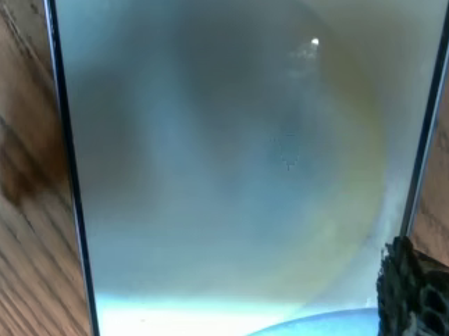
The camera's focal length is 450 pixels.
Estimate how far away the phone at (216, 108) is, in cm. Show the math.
Actual span: about 7.6 cm
Edges: (61, 108), (437, 108)
Span in the image = 437 - 61 = 376 px
Depth = focal length * actual span / span in the image = 450 * 7.6 / 376 = 9.1 cm
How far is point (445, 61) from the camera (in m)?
0.089
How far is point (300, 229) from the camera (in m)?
0.102
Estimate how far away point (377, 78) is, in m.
0.088
